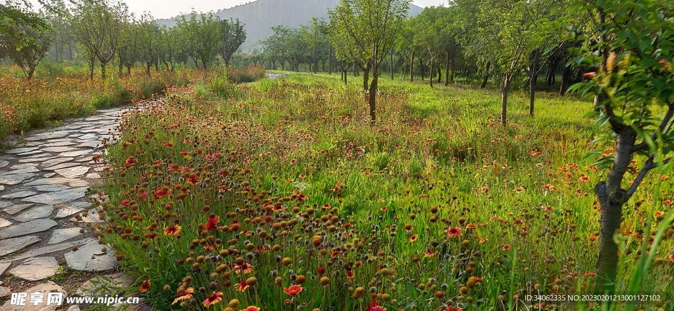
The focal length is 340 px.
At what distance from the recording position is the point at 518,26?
25.2ft

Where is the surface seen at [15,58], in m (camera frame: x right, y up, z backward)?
(-15.18, 4.58, -15.91)

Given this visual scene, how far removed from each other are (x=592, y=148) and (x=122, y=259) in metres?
6.62

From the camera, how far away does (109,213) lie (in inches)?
111

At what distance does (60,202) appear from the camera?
382 cm

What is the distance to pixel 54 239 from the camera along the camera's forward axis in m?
3.07

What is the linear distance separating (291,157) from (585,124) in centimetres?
735

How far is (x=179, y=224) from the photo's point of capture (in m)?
2.47

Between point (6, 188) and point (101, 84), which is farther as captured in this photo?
point (101, 84)

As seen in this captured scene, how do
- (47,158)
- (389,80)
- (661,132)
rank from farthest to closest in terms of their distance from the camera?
1. (389,80)
2. (47,158)
3. (661,132)

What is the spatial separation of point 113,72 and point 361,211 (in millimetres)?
22131

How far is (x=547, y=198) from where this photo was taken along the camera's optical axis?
11.0 feet

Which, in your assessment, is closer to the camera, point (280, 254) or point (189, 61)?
point (280, 254)

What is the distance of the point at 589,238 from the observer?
2.34 meters

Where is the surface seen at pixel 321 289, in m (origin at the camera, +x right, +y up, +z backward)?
(-0.08, -0.72, -1.80)

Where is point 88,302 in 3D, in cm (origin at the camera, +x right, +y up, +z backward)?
(-160, -94, -217)

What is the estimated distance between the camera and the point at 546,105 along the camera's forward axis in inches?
476

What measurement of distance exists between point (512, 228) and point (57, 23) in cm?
7403

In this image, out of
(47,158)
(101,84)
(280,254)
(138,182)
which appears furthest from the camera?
(101,84)

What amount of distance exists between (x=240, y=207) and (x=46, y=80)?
55.7ft

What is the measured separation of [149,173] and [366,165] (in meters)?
2.73

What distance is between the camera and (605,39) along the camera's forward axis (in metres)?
2.07

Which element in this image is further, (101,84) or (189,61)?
(189,61)
